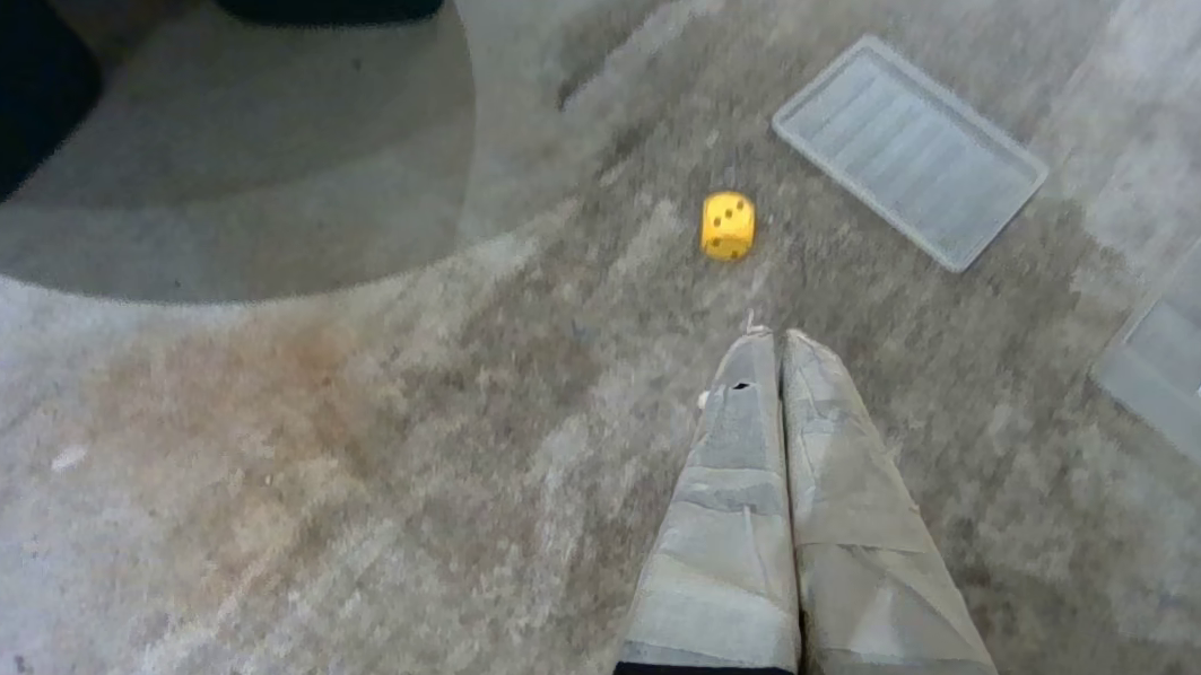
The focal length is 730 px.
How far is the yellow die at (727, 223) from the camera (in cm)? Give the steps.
Real size ≈ 6.5 cm
Edges: (727, 192), (727, 260)
Size in the image = 260 − 192 = 68 px
Distance from the camera = focal length × real size ÷ size in the image = 730 × 6.5 ÷ 68 = 69.8 cm
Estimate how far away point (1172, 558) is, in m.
0.68
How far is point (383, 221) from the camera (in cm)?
73.2
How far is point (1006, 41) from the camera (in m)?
0.87
